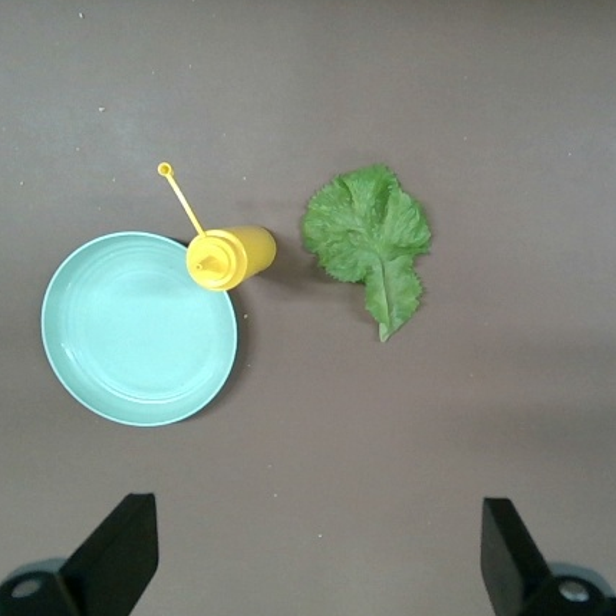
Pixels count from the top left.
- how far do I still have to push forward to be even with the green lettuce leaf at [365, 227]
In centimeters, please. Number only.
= 39.3
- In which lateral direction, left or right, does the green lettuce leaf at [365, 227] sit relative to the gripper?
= right
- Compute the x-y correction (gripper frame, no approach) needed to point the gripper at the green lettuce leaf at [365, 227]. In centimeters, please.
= right 1.9, up 9.3
